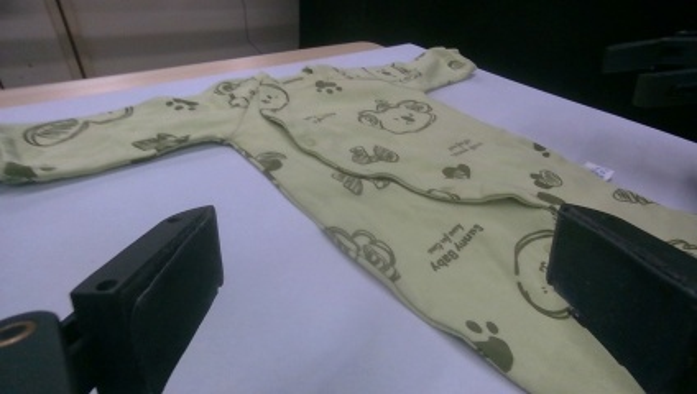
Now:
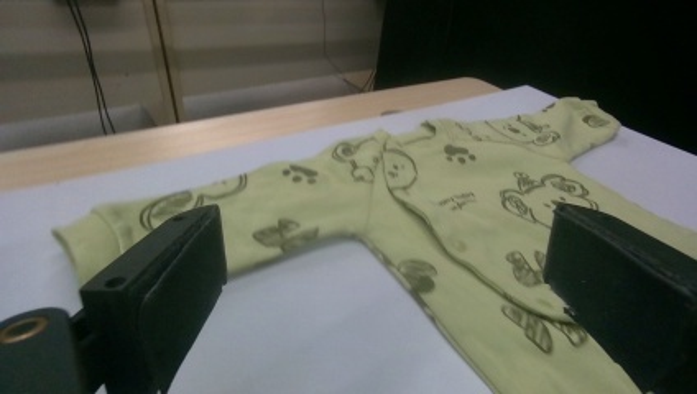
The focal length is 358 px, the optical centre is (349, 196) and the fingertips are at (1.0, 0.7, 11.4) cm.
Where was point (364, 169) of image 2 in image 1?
[240, 99]
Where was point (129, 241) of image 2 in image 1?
[12, 148]
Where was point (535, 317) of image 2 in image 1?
[354, 177]
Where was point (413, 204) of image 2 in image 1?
[277, 118]
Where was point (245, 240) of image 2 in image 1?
[125, 147]
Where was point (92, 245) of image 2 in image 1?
out of view
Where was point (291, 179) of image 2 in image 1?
[174, 108]
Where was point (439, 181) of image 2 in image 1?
[307, 105]
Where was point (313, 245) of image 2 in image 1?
[185, 147]
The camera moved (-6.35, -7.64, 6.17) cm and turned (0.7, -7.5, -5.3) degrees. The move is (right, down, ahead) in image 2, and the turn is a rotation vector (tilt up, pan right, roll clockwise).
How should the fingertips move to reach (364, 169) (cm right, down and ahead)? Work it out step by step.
Match in image 1: (240, 99)
Lens distortion: small
With the camera's turn undone = (240, 99) rotated by (-0.7, 7.5, 5.3) degrees = (299, 99)
Parallax in y = 99 - 169 = -70 px
Pixels from centre = 99 - 196 = -97 px
Depth = (focal length · move down - pixels from centre · move ahead) / parallax = (358 · (-7.64) - (-97) · 6.17) / (-70) = (-2735.12 - (-598.49)) / (-70) = -2136.63 / (-70) = 30.5 cm
Right of the camera = (x - centre x) · depth / focal length = (364 - 349) · 30.5 / 358 = 1.3 cm
Down from the camera = (y - centre y) · depth / focal length = (169 - 196) · 30.5 / 358 = -2.3 cm
Offset = (right, down, depth) - fingertips = (1.3, -2.3, 30.5) - (1.0, 0.7, 11.4) = (0.3, -3.0, 19.1) cm
Is that point where the fingertips would close? no
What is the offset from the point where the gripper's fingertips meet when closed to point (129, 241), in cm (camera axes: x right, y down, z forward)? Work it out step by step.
Match in image 1: (12, 148)
Lens distortion: small
With the camera's turn undone = (12, 148) rotated by (-0.7, 7.5, 5.3) degrees = (96, 131)
Parallax in y = 131 - 241 = -110 px
Pixels from centre = 131 - 196 = -65 px
Depth = (focal length · move down - pixels from centre · move ahead) / parallax = (358 · (-7.64) - (-65) · 6.17) / (-110) = (-2735.12 - (-401.05)) / (-110) = -2334.07 / (-110) = 21.2 cm
Right of the camera = (x - centre x) · depth / focal length = (129 - 349) · 21.2 / 358 = -13.0 cm
Down from the camera = (y - centre y) · depth / focal length = (241 - 196) · 21.2 / 358 = 2.7 cm
Offset = (right, down, depth) - fingertips = (-13.0, 2.7, 21.2) - (1.0, 0.7, 11.4) = (-14.0, 2.0, 9.8) cm
Is that point where the fingertips would close? no
